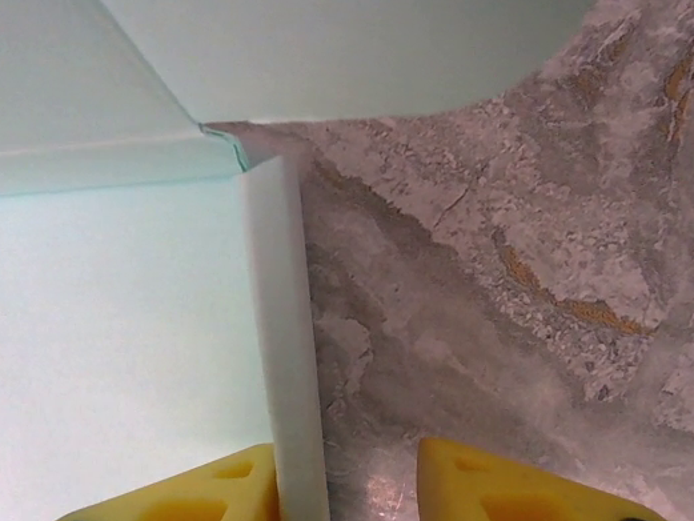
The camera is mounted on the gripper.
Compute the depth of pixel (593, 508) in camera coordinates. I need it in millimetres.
Pixel (593, 508) sits about 65 mm away.

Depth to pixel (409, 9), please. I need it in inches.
4.1 in, roughly.

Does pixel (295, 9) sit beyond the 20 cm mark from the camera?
No

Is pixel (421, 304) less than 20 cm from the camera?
Yes

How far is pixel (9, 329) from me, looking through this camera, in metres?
Roughly 0.119 m.

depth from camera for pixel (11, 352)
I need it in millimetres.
Looks like 120 mm.

